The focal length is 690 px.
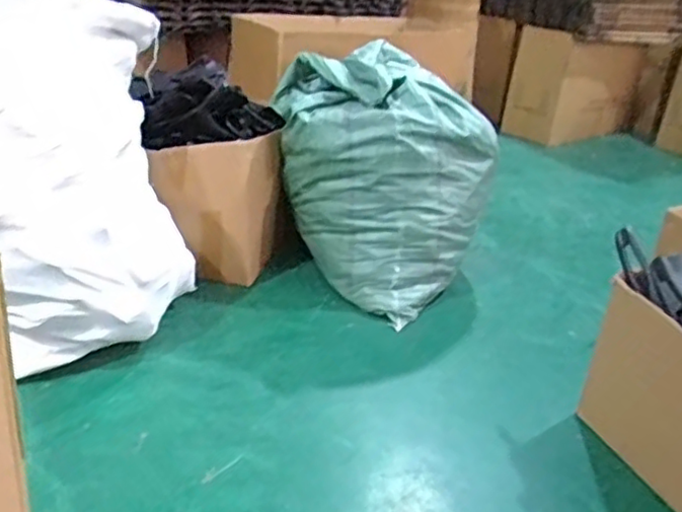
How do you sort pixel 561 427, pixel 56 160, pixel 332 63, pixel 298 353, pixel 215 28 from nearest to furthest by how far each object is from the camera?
pixel 56 160 → pixel 561 427 → pixel 298 353 → pixel 332 63 → pixel 215 28

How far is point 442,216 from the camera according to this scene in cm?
166.6

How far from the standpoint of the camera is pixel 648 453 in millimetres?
1206

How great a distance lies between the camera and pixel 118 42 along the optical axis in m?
1.40

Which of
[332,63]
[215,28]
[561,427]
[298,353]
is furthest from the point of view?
[215,28]

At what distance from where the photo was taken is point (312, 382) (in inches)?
56.99

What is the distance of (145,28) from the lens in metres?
1.43

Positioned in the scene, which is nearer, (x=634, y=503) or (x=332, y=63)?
(x=634, y=503)

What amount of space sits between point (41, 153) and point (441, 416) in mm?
904

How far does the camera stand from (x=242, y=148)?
5.202ft

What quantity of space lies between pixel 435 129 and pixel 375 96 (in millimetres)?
159

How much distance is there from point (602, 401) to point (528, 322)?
454 mm

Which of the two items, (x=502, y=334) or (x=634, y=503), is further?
(x=502, y=334)

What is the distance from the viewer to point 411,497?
3.805ft

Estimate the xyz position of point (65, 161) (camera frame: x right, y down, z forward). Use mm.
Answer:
(-488, -167, 1207)

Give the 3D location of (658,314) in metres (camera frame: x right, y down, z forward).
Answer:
(0.518, 0.096, 1.131)

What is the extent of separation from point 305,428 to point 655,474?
2.051 ft

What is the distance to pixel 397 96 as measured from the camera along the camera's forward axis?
1.61 meters

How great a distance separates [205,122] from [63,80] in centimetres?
49.1

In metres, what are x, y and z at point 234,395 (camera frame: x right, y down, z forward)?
(-0.214, 0.281, 1.381)

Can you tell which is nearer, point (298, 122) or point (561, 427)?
point (561, 427)

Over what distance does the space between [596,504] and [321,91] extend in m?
1.05

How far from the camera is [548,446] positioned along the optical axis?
1287 millimetres
